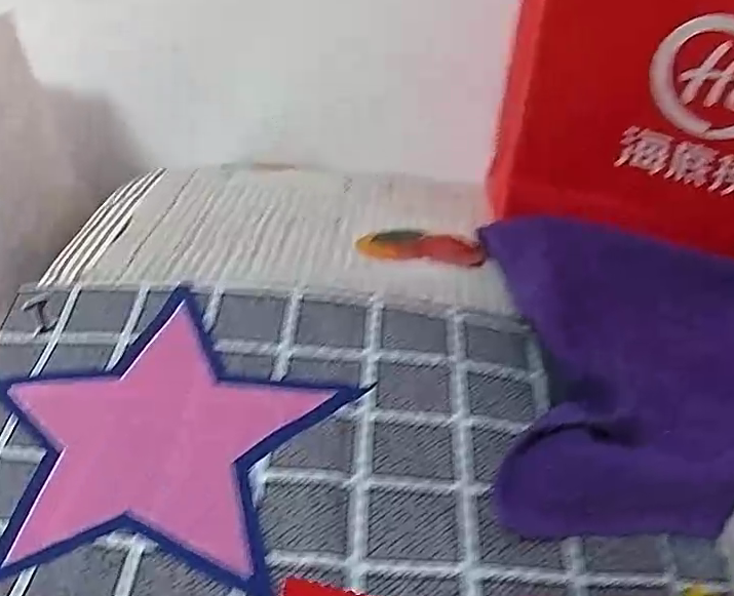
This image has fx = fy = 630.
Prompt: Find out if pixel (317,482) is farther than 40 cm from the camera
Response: No

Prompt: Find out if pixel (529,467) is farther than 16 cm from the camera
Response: Yes

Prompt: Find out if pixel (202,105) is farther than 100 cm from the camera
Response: No

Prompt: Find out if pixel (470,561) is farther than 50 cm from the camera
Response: No

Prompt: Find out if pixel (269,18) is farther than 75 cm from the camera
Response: No

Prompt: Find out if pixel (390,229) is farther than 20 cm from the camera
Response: Yes

